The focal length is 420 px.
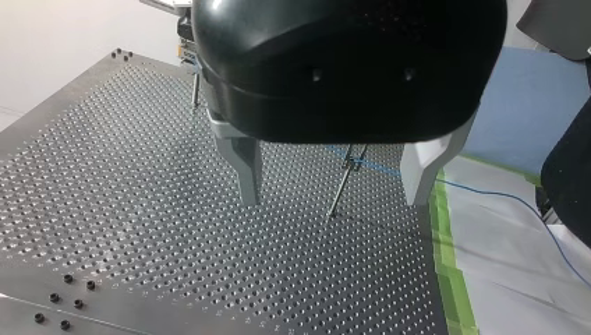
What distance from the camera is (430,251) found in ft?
2.526

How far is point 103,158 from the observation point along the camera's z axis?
0.741 m

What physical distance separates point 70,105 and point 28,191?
259 millimetres

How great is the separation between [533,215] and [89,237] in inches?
36.82

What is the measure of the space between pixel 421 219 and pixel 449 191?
153mm

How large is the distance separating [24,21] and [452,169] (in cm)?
155.2

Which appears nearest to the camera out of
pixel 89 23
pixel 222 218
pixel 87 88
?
pixel 222 218

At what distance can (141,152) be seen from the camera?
0.781 m

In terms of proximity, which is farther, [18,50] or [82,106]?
[18,50]

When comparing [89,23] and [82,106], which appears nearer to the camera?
[82,106]

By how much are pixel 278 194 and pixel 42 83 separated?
54.54 inches

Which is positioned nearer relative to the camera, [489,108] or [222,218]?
[222,218]

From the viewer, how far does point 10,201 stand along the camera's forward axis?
61.9cm

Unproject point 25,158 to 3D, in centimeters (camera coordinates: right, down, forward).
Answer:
(-44.8, -3.6, 69.3)

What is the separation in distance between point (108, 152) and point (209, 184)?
7.43 inches

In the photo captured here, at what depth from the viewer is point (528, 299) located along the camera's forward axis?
0.748 meters

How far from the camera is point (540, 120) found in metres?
1.265

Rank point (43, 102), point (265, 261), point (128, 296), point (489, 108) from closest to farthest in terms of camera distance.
1. point (128, 296)
2. point (265, 261)
3. point (43, 102)
4. point (489, 108)

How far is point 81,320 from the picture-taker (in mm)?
510

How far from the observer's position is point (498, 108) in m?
1.293

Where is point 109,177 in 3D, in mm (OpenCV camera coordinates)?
(-318, -5, 709)

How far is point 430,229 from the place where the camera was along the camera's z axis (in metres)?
0.822

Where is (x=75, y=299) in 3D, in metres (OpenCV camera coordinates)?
(-0.278, 0.147, 0.528)
